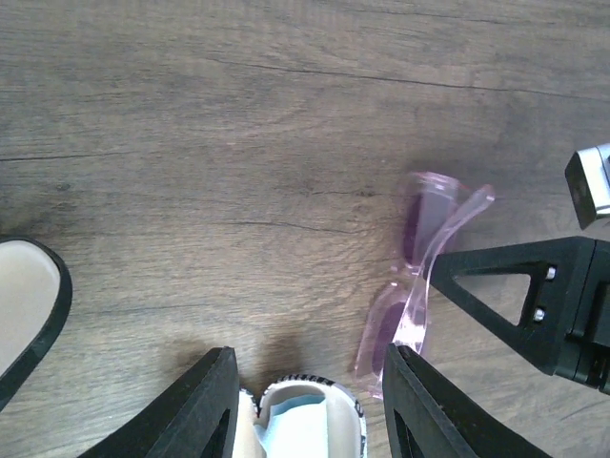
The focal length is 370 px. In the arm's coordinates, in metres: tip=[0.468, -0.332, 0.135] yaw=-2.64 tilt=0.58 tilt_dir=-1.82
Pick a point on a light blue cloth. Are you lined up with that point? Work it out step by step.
Light blue cloth: pixel (295, 433)
Going straight down, the gripper lands at: (220, 291)
Gap right in the image ≈ 0.033 m
Gap up in the image ≈ -0.075 m
Image right, in the arm's axes = (cos(yaw), sin(yaw)) = (cos(-2.64), sin(-2.64)) = (-0.877, -0.481)
Image up, in the arm's axes = (-sin(yaw), cos(yaw)) = (0.481, -0.877)
Move = gap right × image right + gap up × image up = 0.033 × (-0.877, -0.481) + (-0.075) × (0.481, -0.877) = (-0.065, 0.050) m
Goal = tip + move = (0.468, -0.332) + (-0.065, 0.050) = (0.403, -0.282) m
Distance to move = √((-0.065)² + 0.050²) = 0.082 m
Lined up (within 0.02 m)? 0.082 ≥ 0.02, so no
